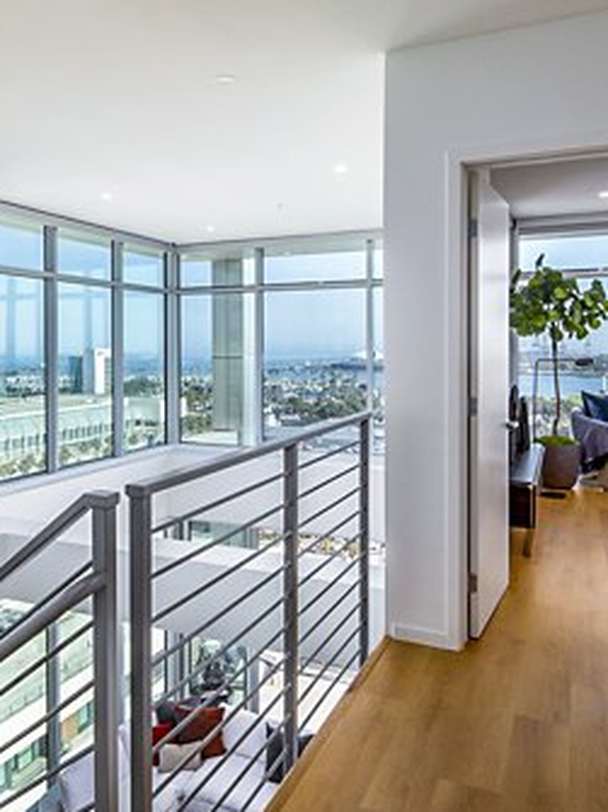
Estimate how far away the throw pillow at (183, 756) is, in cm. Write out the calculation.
Opposite edges: (157, 764), (203, 759)
Actual span ~ 34.0 cm
Span in the image = sqrt((203 - 157)**2 + (764 - 759)**2) = 46 px
Focal length ~ 680 px
Depth = focal length * actual span / span in the image = 680 * 34.0 / 46 = 502.6 cm
